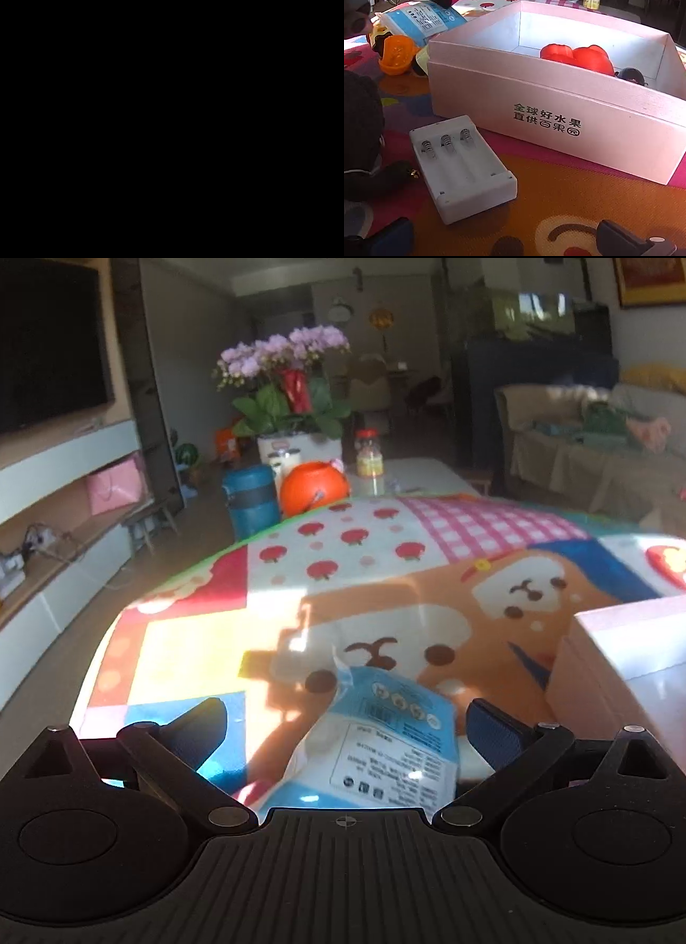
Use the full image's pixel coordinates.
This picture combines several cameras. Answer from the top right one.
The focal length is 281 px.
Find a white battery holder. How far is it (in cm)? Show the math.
Pixel: (462, 168)
Edges: (424, 180), (494, 152)
Apparent size = √((494 - 424)² + (180 - 152)²) = 75 px
Physical size ≈ 4.8 cm
Depth = focal length × physical size / apparent size = 281 × 4.8 / 75 = 18.0 cm
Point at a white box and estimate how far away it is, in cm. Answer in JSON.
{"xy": [560, 111], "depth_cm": 18.3}
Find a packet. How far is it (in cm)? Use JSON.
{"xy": [425, 19], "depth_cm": 31.9}
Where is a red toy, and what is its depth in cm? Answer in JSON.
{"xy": [579, 59], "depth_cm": 23.7}
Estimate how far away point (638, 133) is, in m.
0.171
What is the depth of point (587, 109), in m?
0.174
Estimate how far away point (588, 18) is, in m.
0.300
